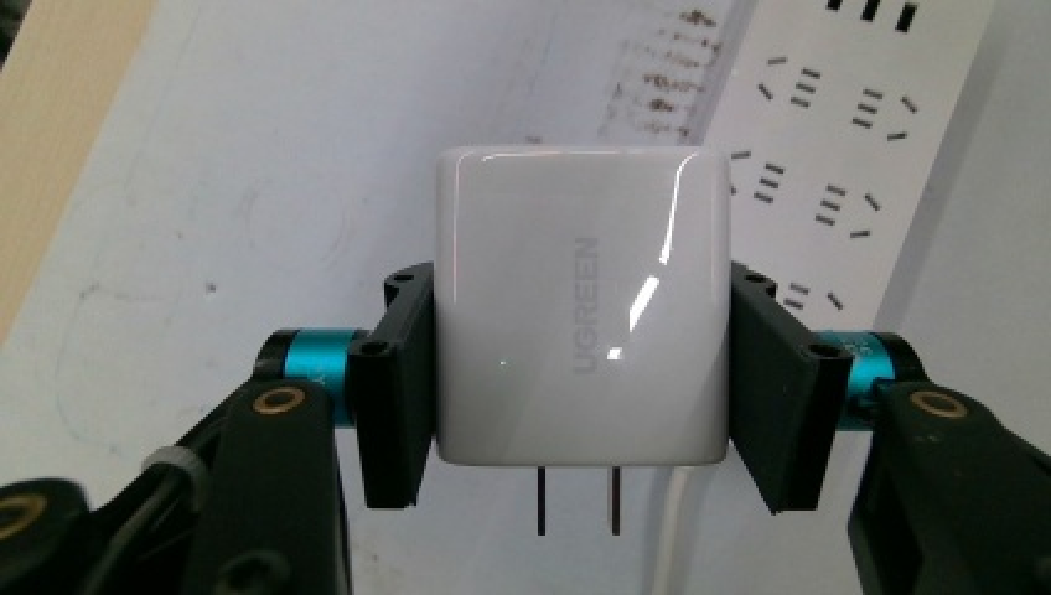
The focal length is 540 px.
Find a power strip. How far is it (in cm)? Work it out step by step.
Position in the image: (844, 83)
Edges: (722, 96), (929, 174)
Span in the image = sqrt((929 - 722)^2 + (174 - 96)^2) = 221 px
Actual span ≈ 8.6 cm
Depth = focal length * actual span / span in the image = 540 * 8.6 / 221 = 21.0 cm
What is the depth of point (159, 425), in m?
0.261
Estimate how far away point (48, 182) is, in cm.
27.8
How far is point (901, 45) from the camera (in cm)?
21.4
